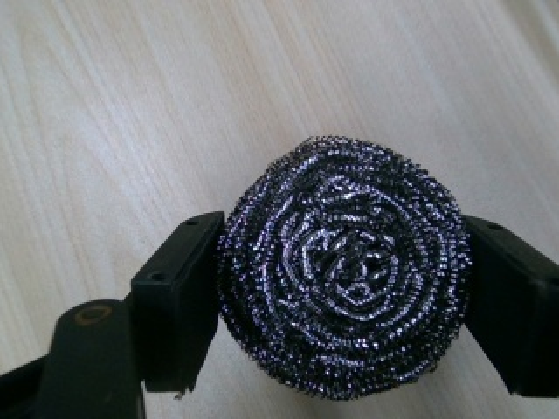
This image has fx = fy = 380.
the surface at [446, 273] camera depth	69 millimeters
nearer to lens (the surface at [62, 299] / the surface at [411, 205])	The surface at [411, 205]
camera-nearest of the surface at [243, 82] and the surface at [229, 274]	The surface at [229, 274]
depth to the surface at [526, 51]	118 millimeters
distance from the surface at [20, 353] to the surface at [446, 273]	135 millimeters
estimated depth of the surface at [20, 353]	128 millimeters
